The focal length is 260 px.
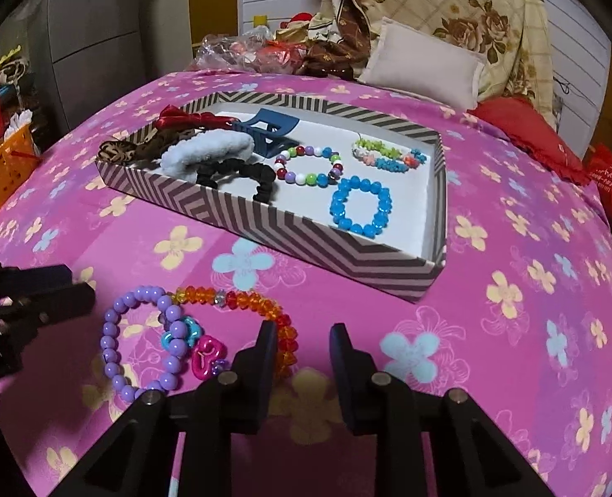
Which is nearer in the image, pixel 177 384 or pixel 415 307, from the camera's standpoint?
pixel 177 384

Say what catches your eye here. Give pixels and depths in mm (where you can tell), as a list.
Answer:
- multicoloured bracelet [307, 167]
- red bow [179, 118]: 244 mm
- blue bead bracelet [361, 208]
- white fluffy scrunchie [207, 148]: 196 mm
- turquoise charm [192, 328]: 122 mm
- bed [519, 238]

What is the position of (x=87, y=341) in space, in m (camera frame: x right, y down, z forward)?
(-0.142, 0.058, 0.111)

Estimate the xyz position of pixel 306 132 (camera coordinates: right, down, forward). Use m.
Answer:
(0.002, -0.144, 0.293)

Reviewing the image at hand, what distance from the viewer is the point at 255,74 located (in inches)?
25.31

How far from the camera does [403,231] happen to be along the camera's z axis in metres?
0.185

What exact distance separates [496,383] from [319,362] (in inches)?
4.42

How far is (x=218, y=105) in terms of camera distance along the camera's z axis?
344 millimetres

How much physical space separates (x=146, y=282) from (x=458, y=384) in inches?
8.01

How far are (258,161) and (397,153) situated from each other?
0.491 ft

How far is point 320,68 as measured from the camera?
28.66 inches

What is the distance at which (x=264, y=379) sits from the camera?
0.262 ft

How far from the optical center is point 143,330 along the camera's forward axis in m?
0.123

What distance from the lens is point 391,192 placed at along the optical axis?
0.218m

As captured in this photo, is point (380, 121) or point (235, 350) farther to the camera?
point (380, 121)

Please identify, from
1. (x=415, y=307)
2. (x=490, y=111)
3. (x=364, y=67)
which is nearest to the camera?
(x=415, y=307)

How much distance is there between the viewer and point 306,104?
30.5 cm

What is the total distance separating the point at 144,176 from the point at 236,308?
0.133 meters
